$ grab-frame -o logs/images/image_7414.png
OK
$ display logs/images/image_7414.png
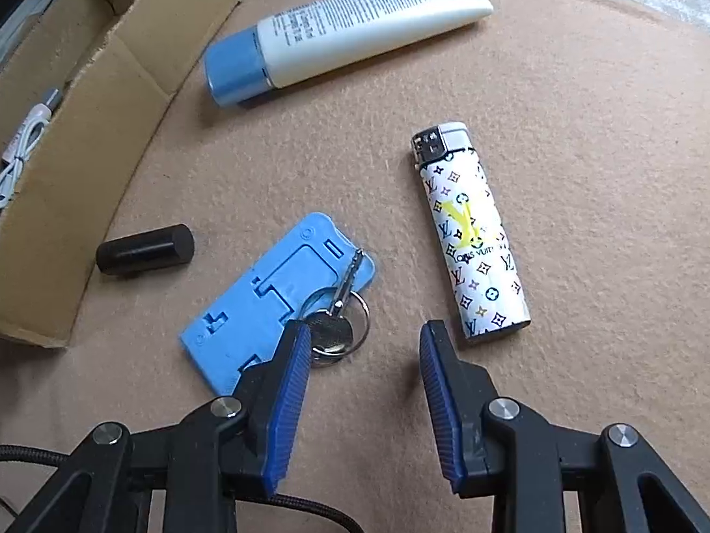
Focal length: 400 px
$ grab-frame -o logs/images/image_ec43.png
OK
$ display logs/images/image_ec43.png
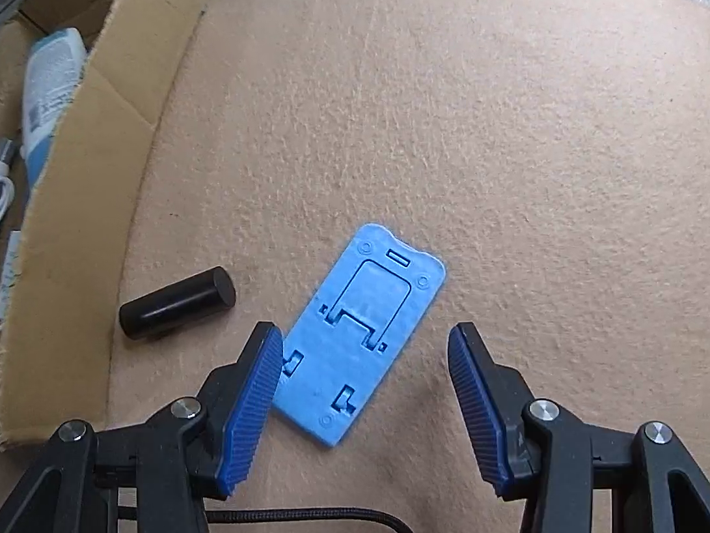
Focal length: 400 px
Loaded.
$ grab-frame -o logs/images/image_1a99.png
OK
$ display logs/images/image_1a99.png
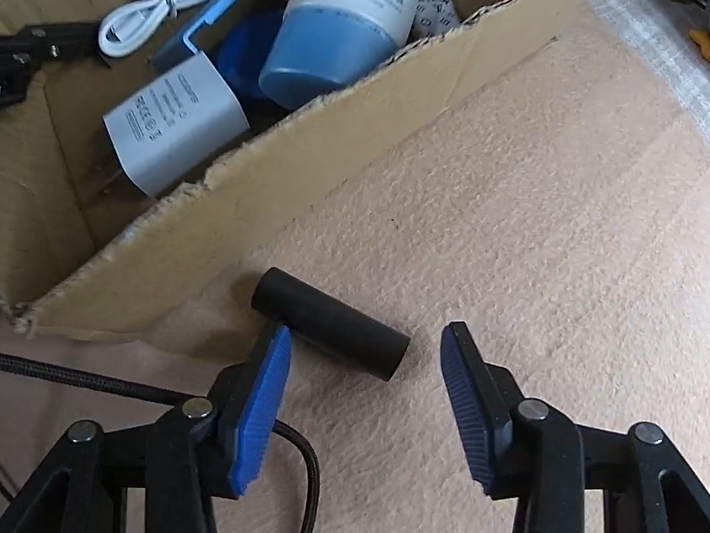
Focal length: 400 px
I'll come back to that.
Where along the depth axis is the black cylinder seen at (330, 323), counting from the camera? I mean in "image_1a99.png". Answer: I'd say 12.3 cm.
